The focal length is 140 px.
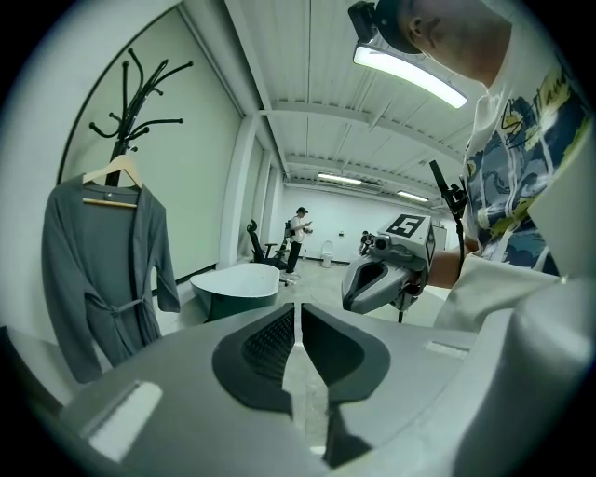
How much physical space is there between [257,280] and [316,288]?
1372mm

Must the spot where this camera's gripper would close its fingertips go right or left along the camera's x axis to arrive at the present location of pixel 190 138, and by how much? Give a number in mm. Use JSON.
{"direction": "left", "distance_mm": 893}

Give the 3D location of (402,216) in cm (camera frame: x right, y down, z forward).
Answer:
(19.0, -3.7, 22.0)

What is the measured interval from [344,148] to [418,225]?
2992 mm

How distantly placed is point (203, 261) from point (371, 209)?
4305mm

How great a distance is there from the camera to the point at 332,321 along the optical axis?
0.250ft

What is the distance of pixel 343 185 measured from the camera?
150.21 inches

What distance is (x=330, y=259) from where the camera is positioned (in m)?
4.044

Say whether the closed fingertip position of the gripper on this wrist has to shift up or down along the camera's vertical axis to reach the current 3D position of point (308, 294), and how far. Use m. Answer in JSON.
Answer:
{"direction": "down", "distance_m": 0.942}

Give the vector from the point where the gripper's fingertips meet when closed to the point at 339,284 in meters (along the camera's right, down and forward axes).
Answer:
(0.890, 0.974, 2.778)

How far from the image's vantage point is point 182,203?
3.156ft

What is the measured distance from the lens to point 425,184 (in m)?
2.916

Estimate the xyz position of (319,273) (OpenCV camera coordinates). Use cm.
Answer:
(54.0, 89.2, 336.7)

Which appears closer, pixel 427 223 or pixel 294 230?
pixel 427 223

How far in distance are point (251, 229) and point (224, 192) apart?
2.253 ft

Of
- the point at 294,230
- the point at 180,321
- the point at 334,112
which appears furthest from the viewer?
the point at 294,230

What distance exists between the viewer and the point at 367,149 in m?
2.318

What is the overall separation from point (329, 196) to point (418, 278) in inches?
160.48

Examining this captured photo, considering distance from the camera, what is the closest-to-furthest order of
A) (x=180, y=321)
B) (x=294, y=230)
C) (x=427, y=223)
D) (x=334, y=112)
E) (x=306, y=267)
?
(x=427, y=223) < (x=180, y=321) < (x=334, y=112) < (x=294, y=230) < (x=306, y=267)

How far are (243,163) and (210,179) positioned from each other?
0.489 metres

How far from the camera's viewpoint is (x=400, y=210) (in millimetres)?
3863

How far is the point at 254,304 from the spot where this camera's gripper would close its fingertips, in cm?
87.0

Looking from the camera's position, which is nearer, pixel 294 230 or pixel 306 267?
pixel 294 230

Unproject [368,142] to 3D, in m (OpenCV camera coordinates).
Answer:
(1.262, -1.709, 2.086)

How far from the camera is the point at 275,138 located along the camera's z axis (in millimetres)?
2209

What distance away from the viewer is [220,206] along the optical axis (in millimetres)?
1552

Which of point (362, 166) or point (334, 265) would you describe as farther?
point (334, 265)
